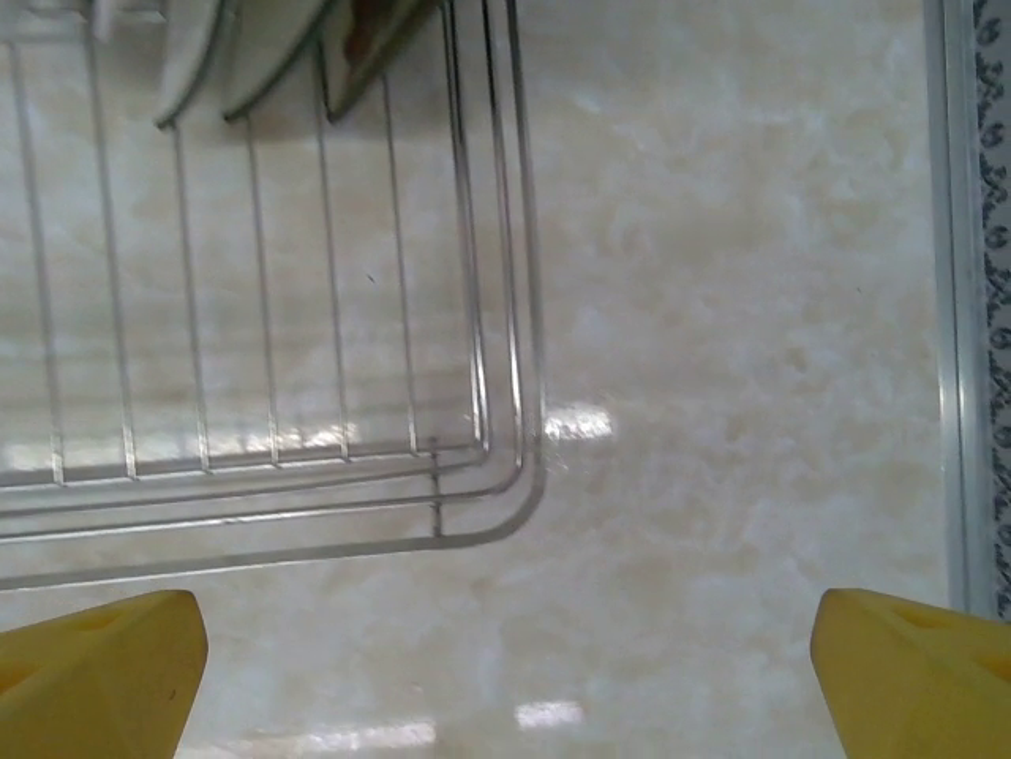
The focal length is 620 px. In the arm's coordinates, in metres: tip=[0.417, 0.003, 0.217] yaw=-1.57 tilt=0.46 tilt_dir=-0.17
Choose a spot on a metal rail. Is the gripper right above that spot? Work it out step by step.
Metal rail: at (954, 315)
Spot straight below the gripper: (469, 461)
Error right in the picture ≈ 0.257 m
Error up in the picture ≈ 0.073 m
Picture right, in the arm's axes = (cos(yaw), sin(yaw)) = (cos(-1.57), sin(-1.57)) = (0.001, -1.000)
Picture up, in the arm's axes = (-sin(yaw), cos(yaw)) = (1.000, 0.001)
Move = error right × picture right + error up × picture up = 0.257 × (0.001, -1.000) + 0.073 × (1.000, 0.001) = (0.073, -0.257) m
Target = tip + move = (0.417, 0.003) + (0.073, -0.257) = (0.490, -0.254) m
Length of the move = √(0.073² + (-0.257)²) = 0.267 m
Lined up (within 0.02 m)? 0.267 ≥ 0.02, so no
